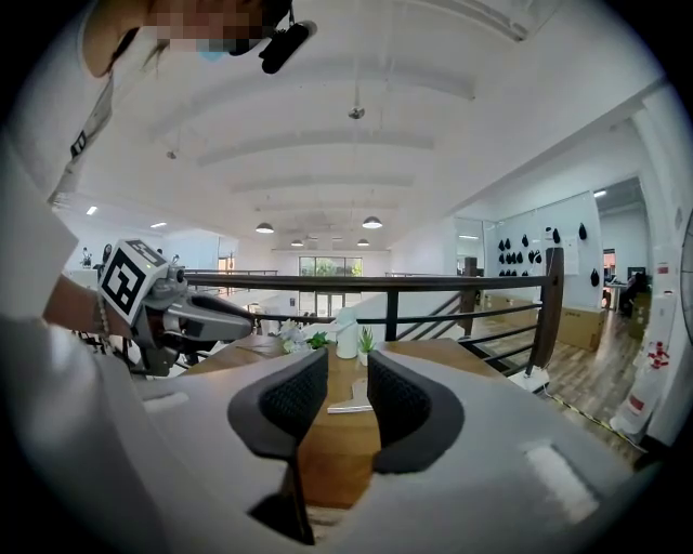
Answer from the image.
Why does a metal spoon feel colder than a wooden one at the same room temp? Metal conducts heat away from your hand faster than wood does.
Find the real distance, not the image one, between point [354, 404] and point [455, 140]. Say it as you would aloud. three hundred forty-three centimetres
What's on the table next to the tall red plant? The small plant is green, not red.
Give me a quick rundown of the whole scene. Fisheye view from a gripper over a wooden table by a railing, in a bright white room with an arched ceiling and hanging lamps. The table has a small green plant, some white flowers and a pale cylindrical object on it. A person is at upper left, with a second device carrying a black-and-white square marker nearby, and cardboard boxes sit on the floor at right.
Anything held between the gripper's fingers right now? No, nothing appears to be gripped.
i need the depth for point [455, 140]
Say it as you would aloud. one hundred ninety-four centimetres
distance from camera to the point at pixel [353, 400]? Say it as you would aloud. thirty-two centimetres
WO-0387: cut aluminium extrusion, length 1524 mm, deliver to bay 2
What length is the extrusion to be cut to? 1524 mm
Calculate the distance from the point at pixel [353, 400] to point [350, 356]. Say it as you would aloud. twenty-two centimetres
